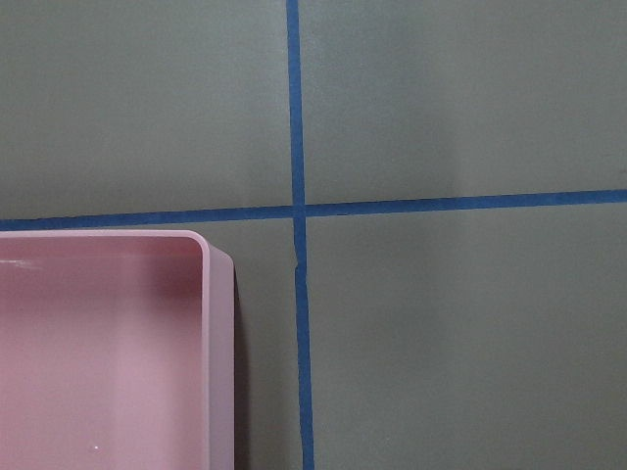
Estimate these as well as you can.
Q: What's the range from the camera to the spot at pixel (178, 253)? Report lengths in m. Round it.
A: Approx. 0.37 m.
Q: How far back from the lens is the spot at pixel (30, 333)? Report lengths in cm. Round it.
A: Approx. 38 cm.
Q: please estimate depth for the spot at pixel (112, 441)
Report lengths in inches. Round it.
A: Approx. 14 in.
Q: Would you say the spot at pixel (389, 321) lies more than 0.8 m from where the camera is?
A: No.
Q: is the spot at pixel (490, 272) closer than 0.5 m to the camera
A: Yes.
